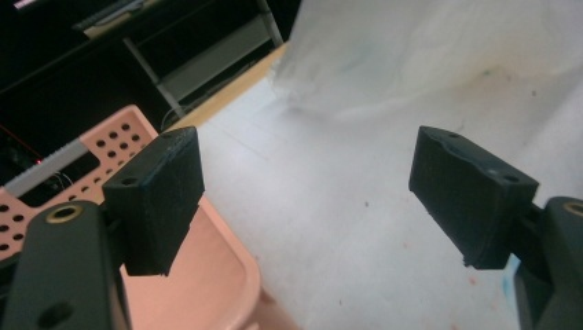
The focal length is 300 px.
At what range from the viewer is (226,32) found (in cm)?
168.2

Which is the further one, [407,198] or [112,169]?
[112,169]

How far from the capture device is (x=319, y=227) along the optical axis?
0.230 metres

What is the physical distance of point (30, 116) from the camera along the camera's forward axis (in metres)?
1.483

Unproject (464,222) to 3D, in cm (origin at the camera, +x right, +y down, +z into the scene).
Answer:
(4.9, 1.6, 8.5)

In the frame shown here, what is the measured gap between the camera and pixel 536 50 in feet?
0.892

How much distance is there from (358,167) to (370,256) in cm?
8.3

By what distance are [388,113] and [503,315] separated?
0.620ft

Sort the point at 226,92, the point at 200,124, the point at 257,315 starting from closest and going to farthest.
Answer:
the point at 257,315 < the point at 200,124 < the point at 226,92

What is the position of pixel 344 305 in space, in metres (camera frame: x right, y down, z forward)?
(0.032, 0.087, 0.184)

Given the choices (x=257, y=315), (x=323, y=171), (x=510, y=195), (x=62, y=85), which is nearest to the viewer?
(x=510, y=195)

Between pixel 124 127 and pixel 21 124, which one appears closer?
pixel 124 127

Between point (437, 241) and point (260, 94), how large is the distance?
0.303 metres

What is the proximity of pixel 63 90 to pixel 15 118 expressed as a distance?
11.29 inches

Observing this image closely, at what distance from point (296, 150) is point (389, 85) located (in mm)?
117

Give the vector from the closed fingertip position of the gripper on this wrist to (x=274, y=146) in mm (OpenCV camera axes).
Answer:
(-24, -16, 214)

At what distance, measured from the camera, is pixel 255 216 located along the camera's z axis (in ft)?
0.858

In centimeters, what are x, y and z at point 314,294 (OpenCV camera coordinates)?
(1.4, 8.5, 19.5)

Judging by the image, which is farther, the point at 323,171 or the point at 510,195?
the point at 323,171

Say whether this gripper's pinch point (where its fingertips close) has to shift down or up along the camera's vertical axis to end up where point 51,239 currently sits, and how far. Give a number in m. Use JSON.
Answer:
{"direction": "down", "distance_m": 0.020}

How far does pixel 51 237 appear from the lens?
0.204 feet

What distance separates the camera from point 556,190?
0.186 meters

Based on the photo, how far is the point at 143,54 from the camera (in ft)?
4.760

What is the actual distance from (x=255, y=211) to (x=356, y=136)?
0.386 ft

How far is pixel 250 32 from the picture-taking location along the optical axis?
175.7 cm

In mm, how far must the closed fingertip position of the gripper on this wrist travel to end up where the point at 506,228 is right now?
63

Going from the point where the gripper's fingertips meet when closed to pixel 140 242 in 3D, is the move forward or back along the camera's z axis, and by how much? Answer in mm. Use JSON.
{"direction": "back", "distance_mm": 32}
